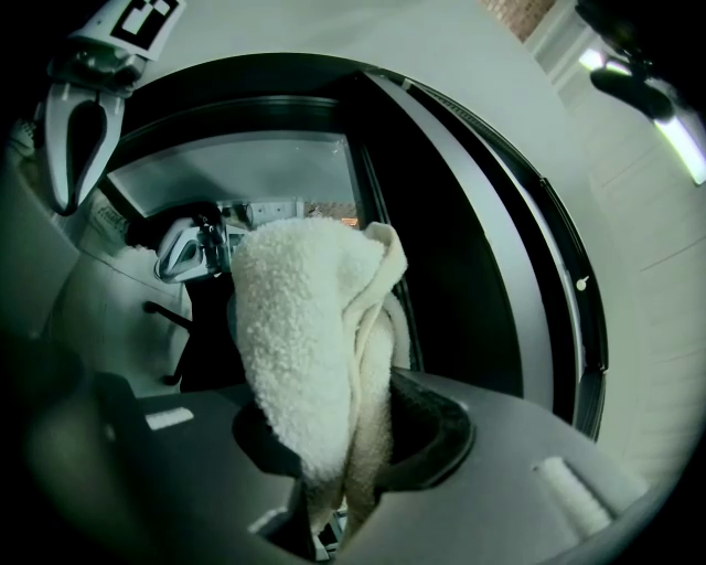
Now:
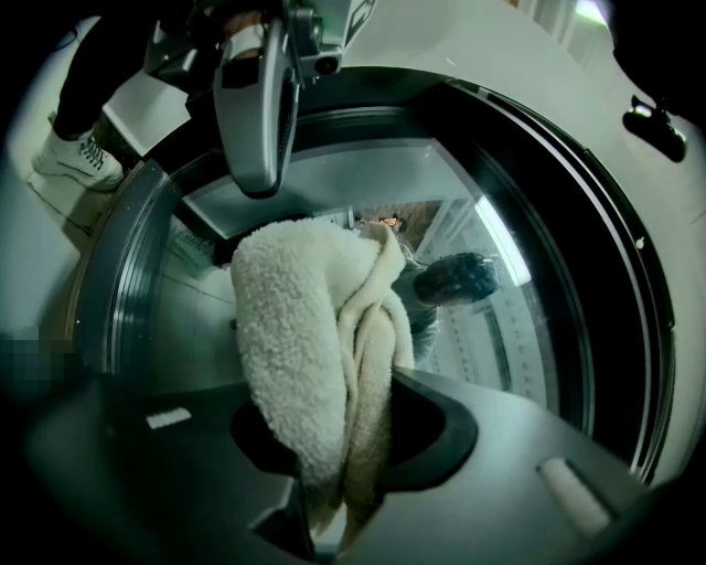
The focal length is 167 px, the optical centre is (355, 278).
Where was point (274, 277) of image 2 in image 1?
moved
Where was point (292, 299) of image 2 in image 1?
moved
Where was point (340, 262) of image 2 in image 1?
moved
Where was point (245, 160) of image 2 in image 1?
moved
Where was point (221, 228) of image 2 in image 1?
[141, 207]
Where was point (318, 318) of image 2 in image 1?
moved
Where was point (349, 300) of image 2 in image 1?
moved
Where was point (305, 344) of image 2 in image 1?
moved
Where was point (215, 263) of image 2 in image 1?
[128, 242]
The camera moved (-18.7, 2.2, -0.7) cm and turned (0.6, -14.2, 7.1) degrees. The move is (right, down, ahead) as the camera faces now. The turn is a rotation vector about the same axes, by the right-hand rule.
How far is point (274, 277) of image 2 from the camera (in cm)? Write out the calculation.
Same point in image 1: it moved, so can't triangulate
Depth by eye ≈ 6.3 cm
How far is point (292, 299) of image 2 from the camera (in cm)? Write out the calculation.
Same point in image 1: it moved, so can't triangulate
Depth by eye ≈ 6.4 cm
